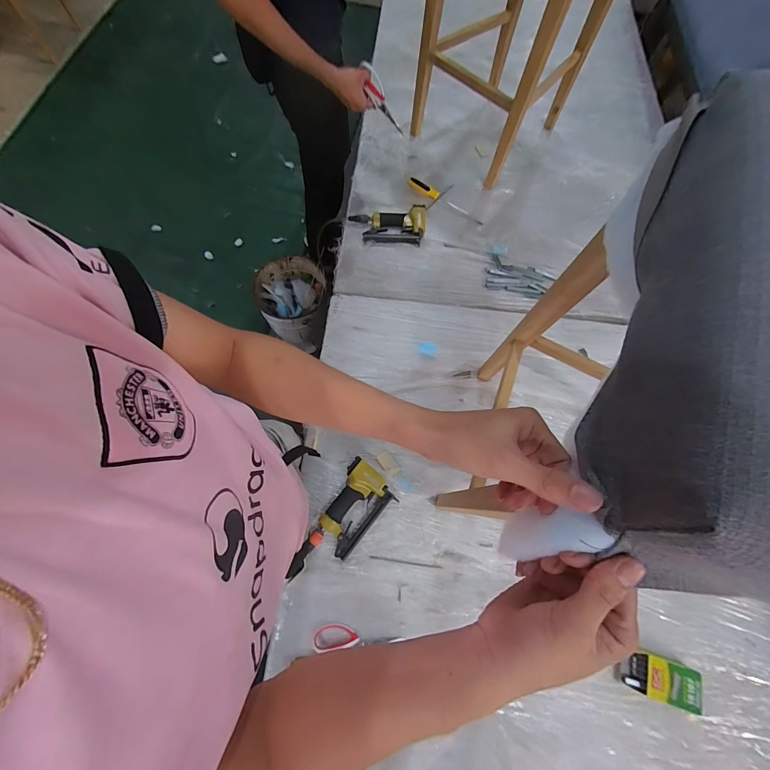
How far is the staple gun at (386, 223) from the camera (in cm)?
101.9
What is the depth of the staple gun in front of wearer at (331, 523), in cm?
76.3
